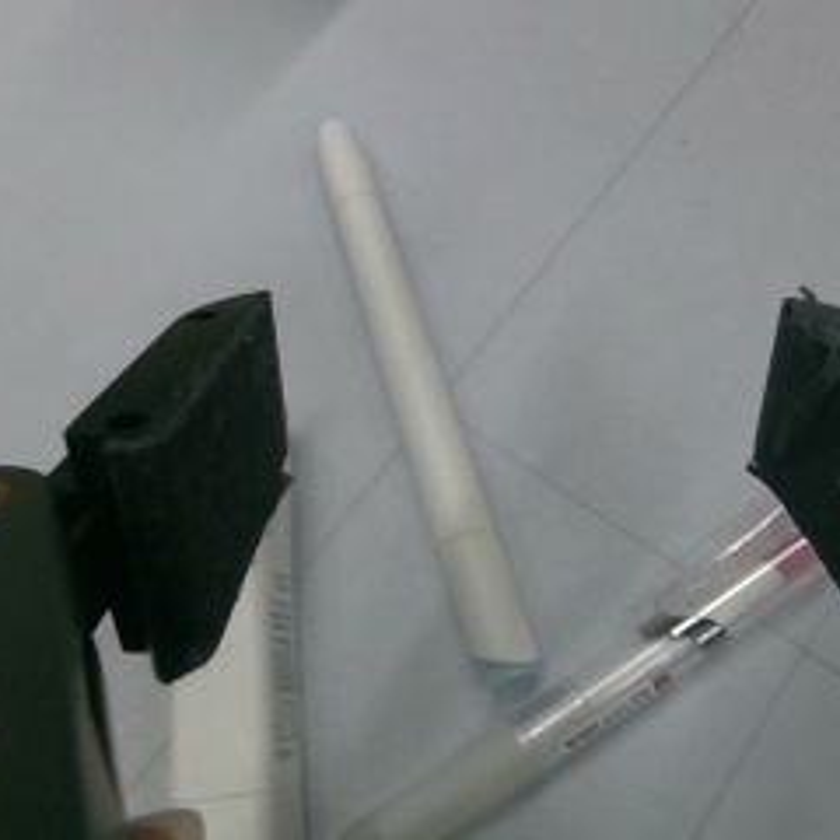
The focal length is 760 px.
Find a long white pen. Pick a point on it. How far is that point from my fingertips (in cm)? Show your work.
Where the fingertips would meet: at (505, 386), depth ≈ 10.8 cm
Long white pen: at (453, 498), depth ≈ 15.7 cm
Ahead = object depth − fingertip depth = 15.7 − 10.8 = 4.9 cm
Right of the fingertips ≈ -0.9 cm
Down from the fingertips ≈ 2.1 cm
Total distance = √(ahead² + right² + down²) = √(4.9² + (-0.9)² + 2.1²) = 5.4 cm
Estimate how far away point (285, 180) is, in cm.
20.7
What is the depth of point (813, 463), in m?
0.10
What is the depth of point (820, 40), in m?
0.20
